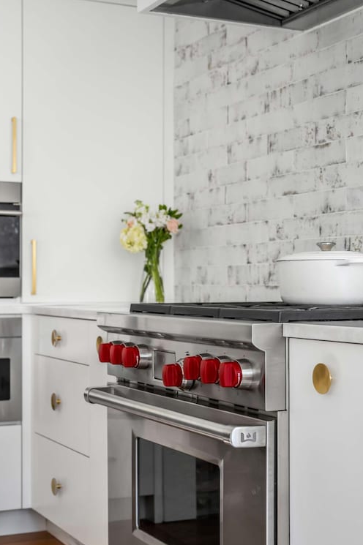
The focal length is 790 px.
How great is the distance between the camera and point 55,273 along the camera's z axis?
3.20 m

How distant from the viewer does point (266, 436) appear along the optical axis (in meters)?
1.54

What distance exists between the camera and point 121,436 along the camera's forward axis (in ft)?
7.13

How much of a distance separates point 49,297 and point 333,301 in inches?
62.4

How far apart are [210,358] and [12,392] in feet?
5.18

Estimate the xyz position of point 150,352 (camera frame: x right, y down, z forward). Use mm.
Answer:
(-79, 203, 2018)

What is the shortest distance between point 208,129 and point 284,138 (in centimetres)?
55

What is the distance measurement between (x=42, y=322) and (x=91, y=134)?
84 cm

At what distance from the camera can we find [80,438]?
104 inches

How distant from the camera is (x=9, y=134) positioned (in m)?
3.15

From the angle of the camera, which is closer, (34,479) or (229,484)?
(229,484)

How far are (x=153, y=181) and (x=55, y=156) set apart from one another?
433 mm

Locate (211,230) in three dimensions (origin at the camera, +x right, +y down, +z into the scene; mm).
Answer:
(114, -160, 3051)

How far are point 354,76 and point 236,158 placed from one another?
0.69 m

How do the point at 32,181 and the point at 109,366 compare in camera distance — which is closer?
the point at 109,366

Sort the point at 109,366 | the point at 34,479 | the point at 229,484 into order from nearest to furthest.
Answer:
the point at 229,484 < the point at 109,366 < the point at 34,479

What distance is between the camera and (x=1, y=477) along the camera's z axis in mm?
3006

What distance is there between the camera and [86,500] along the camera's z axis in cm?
257

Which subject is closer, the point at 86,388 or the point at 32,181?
the point at 86,388

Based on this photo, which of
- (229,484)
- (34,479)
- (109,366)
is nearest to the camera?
(229,484)

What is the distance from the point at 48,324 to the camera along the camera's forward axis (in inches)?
114

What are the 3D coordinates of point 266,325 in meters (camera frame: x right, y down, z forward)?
(0.16, 0.10, 1.55)

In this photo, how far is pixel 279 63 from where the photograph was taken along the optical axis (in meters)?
2.63
